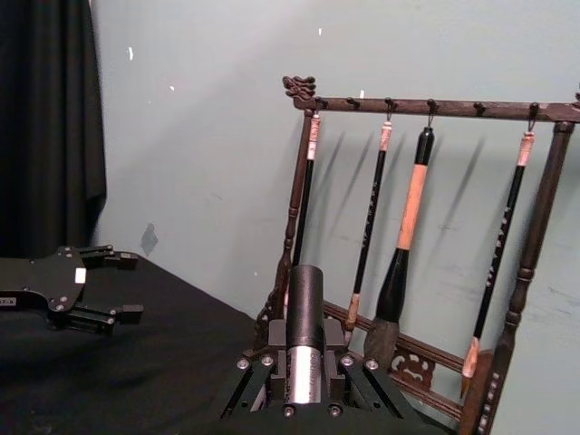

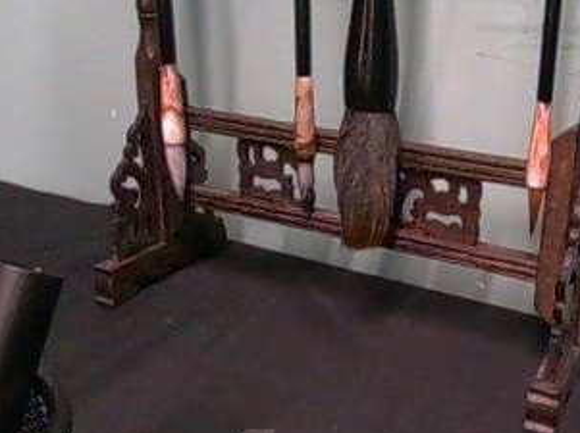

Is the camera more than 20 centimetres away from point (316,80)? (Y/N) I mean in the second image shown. Y
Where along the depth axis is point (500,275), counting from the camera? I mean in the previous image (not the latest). Looks like 36 centimetres.
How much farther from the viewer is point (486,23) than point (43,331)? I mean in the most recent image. My estimate is 18 centimetres.
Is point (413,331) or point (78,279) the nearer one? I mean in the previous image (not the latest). The nearer one is point (78,279).
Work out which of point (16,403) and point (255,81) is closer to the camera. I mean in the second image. Pretty sure it's point (16,403).
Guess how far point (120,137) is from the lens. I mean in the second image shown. Depth: 57 centimetres.
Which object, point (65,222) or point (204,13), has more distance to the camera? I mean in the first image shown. Point (65,222) lies farther out.
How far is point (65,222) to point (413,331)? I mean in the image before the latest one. Estimated: 86 centimetres.
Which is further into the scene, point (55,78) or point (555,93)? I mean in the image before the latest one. Probably point (55,78).
